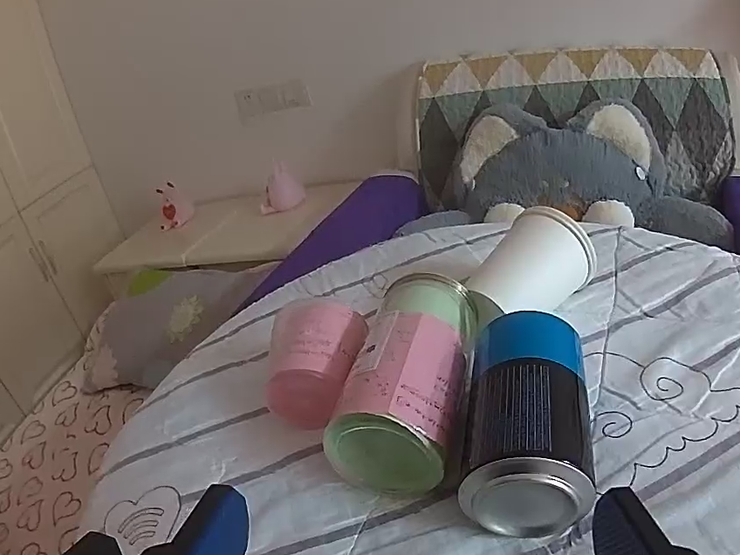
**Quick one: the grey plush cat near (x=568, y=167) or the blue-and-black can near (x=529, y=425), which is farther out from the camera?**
grey plush cat

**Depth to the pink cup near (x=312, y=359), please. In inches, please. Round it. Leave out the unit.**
13

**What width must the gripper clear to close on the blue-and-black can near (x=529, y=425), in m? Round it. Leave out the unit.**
0.06

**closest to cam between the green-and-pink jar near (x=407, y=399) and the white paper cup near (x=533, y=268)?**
green-and-pink jar

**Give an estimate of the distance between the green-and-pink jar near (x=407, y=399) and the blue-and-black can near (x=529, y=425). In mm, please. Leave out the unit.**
66

